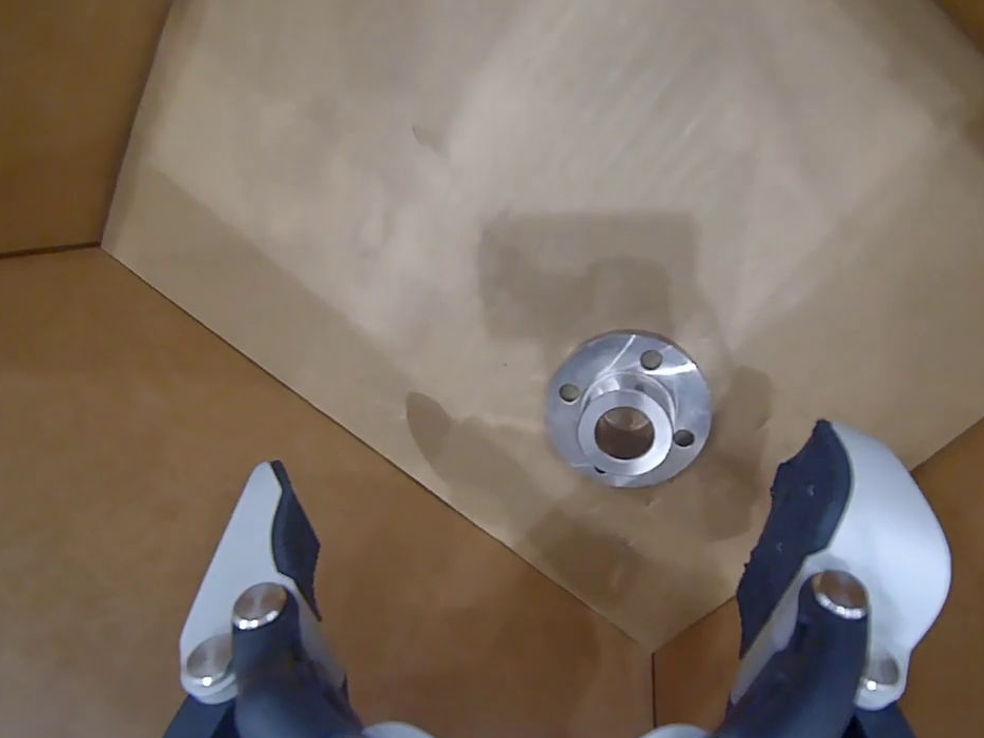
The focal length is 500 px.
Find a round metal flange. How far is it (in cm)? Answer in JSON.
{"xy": [628, 402], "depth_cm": 16.5}
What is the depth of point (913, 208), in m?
0.137
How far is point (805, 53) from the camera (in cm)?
12.6
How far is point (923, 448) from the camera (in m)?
0.166
